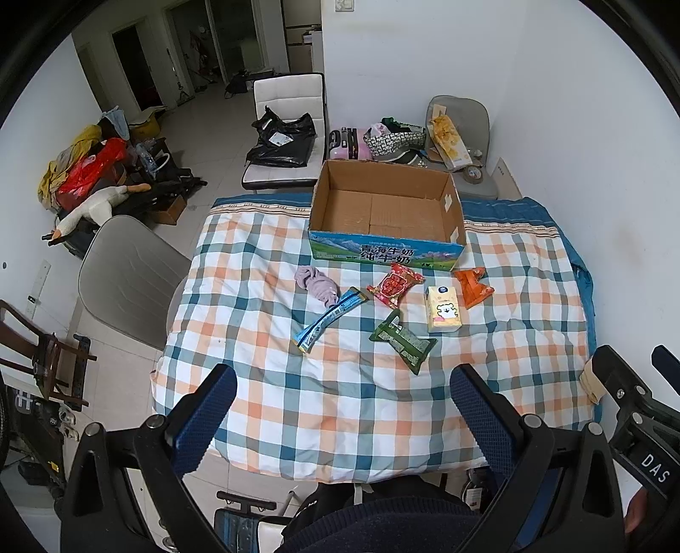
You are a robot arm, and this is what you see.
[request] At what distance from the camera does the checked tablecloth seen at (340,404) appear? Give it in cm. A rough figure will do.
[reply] 45 centimetres.
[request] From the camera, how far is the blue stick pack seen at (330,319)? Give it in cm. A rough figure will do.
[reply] Estimated at 52 centimetres.
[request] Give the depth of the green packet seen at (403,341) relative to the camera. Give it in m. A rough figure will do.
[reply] I'd estimate 0.47 metres.
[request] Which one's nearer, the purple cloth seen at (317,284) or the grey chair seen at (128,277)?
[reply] The purple cloth, I think.
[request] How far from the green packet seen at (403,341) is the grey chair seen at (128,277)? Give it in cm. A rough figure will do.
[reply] That's roughly 86 centimetres.
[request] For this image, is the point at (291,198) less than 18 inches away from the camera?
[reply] No
